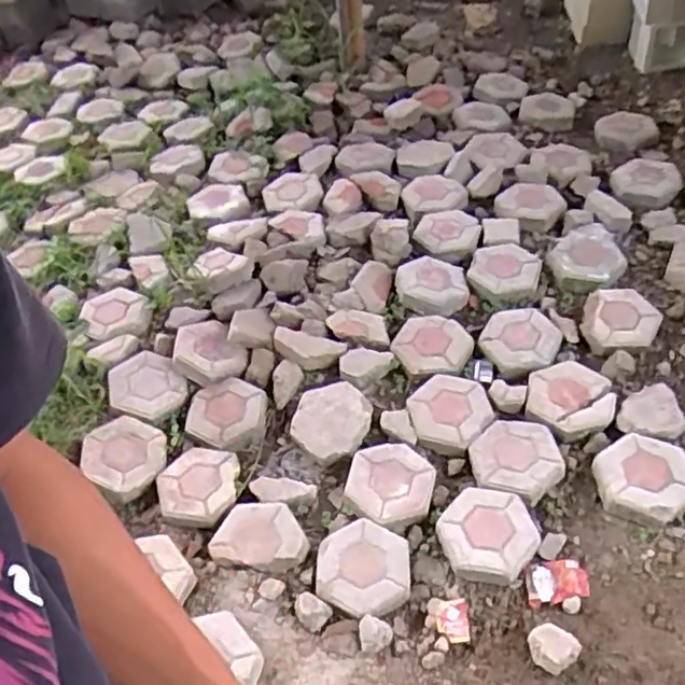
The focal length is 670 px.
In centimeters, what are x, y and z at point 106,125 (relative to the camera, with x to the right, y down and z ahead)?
(-86.5, -79.4, 249.2)

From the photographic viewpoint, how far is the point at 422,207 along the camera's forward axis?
7.287ft

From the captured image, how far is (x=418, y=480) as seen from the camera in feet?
4.915

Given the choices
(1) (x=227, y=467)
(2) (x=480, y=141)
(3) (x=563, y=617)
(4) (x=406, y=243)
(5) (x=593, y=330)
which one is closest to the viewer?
(3) (x=563, y=617)

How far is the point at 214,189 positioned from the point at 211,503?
3.608 ft

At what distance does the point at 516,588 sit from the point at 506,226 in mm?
1093

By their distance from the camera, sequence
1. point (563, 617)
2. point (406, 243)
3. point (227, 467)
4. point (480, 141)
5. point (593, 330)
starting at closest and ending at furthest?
point (563, 617) → point (227, 467) → point (593, 330) → point (406, 243) → point (480, 141)

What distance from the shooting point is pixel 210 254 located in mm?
2022

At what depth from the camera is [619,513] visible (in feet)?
4.656

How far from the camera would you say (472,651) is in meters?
1.301

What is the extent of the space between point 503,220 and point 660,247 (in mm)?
453

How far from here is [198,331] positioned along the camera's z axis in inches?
70.98

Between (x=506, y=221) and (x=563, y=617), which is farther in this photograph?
(x=506, y=221)

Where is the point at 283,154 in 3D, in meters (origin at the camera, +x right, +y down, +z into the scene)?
(-0.194, -0.620, 2.236)

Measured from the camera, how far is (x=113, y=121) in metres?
2.520

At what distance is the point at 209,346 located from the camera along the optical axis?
1786 mm

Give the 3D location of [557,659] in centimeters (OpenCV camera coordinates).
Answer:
(40.4, 59.6, 123.2)

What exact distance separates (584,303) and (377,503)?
79.9cm

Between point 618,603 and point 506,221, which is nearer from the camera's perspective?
point 618,603

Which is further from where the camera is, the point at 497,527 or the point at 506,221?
the point at 506,221

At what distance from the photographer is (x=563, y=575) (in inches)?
53.96

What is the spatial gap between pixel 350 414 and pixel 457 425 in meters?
0.263

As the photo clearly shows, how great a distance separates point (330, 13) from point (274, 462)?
1.635 meters
